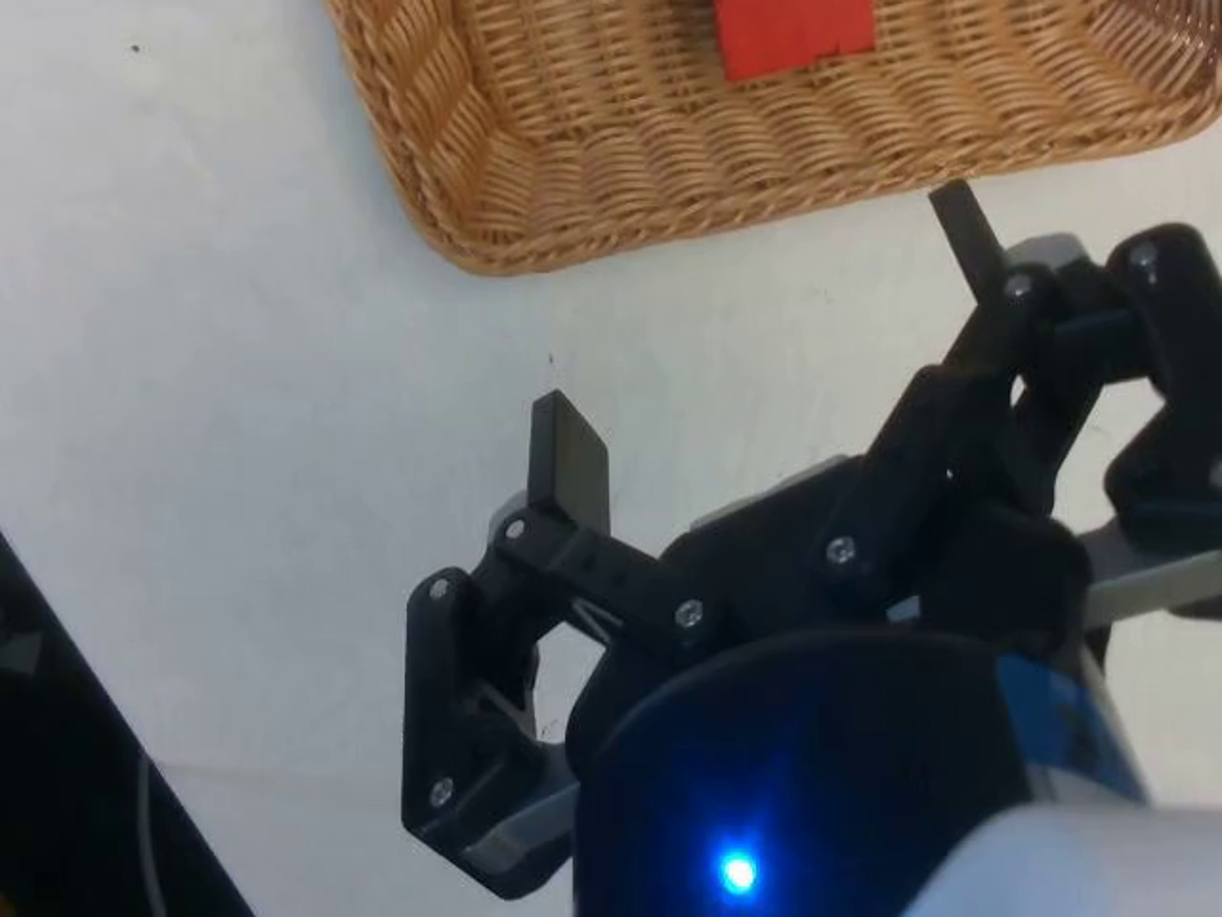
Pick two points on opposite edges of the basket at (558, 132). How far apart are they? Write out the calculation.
Physical size ~ 27.5 cm
Edges: (379, 137), (1179, 137)
Apparent size = 1179 - 379 = 800 px
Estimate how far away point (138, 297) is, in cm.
51.5
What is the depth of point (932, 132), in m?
0.417
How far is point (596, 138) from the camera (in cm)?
45.4
